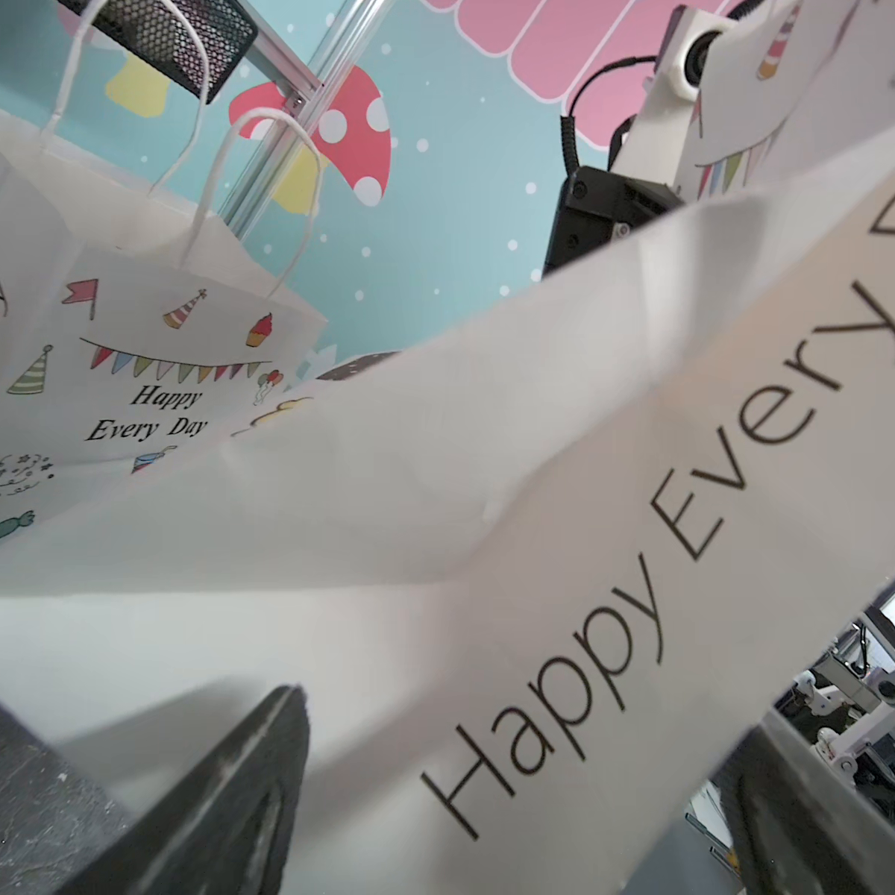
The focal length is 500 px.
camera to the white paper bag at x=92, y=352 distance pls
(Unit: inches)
10.3 in

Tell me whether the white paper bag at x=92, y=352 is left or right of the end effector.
left

